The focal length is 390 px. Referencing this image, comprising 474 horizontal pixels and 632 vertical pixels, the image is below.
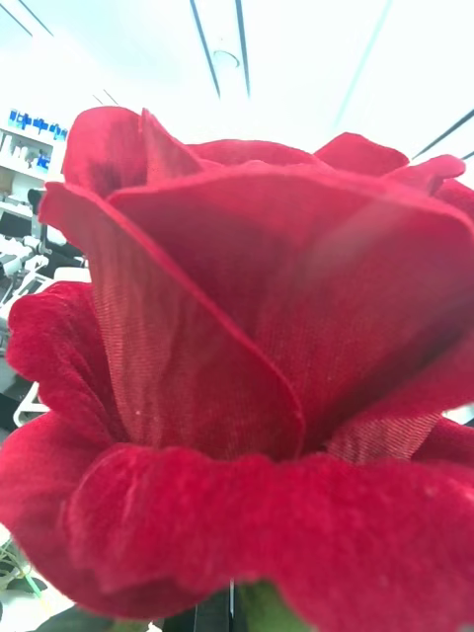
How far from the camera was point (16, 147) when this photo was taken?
18.333ft

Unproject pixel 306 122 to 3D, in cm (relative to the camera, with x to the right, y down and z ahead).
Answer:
(73.0, -196.7, 391.0)

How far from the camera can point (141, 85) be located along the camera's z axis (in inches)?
166.47

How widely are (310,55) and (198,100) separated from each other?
1.537 metres

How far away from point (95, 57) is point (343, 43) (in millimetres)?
2633

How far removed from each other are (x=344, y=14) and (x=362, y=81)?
0.618 m

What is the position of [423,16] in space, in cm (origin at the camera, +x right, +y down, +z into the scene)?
(117.8, -188.0, 239.7)

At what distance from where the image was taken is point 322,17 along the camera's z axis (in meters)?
2.636

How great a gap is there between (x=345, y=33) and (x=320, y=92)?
68.9 centimetres

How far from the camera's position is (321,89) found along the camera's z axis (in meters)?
3.355

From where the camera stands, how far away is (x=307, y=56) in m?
3.039

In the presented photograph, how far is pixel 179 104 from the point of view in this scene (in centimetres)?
435.3

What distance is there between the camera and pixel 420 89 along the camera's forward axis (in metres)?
2.973

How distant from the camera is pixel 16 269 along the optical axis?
2.180 m

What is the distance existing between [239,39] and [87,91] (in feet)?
8.098

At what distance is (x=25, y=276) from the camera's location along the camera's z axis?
2199 millimetres

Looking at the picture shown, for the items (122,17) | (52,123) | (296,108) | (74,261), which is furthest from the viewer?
(52,123)

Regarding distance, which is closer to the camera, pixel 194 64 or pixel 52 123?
pixel 194 64

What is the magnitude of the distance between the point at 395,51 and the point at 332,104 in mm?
826

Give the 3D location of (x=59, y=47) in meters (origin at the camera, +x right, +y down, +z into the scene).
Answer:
(-1.821, -2.801, 3.987)

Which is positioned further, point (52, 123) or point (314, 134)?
point (52, 123)

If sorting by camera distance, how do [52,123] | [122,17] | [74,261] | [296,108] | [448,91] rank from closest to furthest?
[74,261] → [448,91] → [122,17] → [296,108] → [52,123]

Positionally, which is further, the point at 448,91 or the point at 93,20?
the point at 93,20
